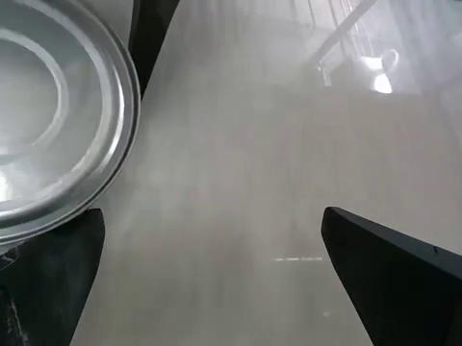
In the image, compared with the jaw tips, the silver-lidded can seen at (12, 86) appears higher.
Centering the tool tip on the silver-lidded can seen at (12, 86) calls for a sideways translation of 78 mm left.
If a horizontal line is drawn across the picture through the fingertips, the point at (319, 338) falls below it.
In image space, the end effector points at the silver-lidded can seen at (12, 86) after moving up.
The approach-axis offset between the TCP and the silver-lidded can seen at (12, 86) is 24 mm.
